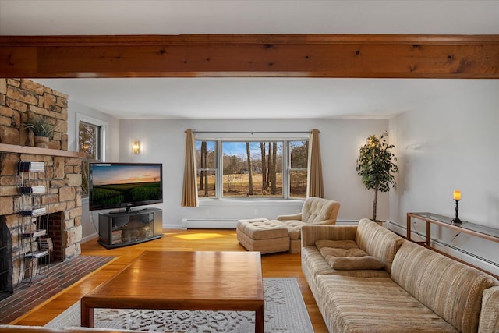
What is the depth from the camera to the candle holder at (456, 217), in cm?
371.4
